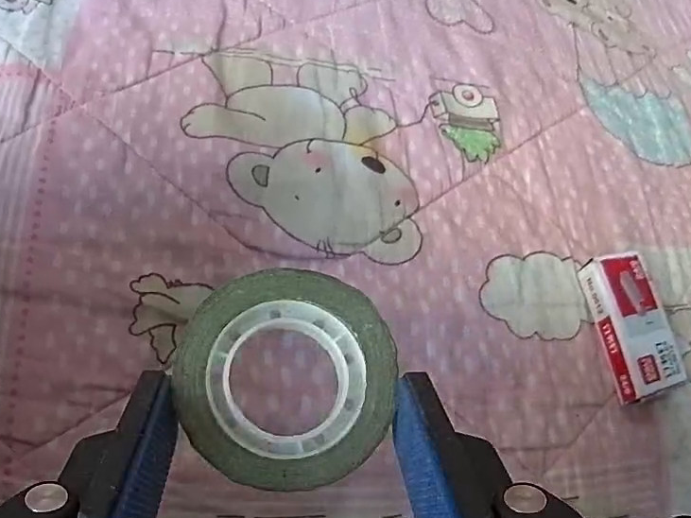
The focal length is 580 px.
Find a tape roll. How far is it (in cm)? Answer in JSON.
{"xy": [333, 315], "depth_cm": 12.4}
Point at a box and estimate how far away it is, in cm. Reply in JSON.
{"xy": [637, 340], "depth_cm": 22.3}
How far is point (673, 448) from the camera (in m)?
0.214
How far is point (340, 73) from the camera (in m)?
0.287
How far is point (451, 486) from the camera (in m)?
0.082
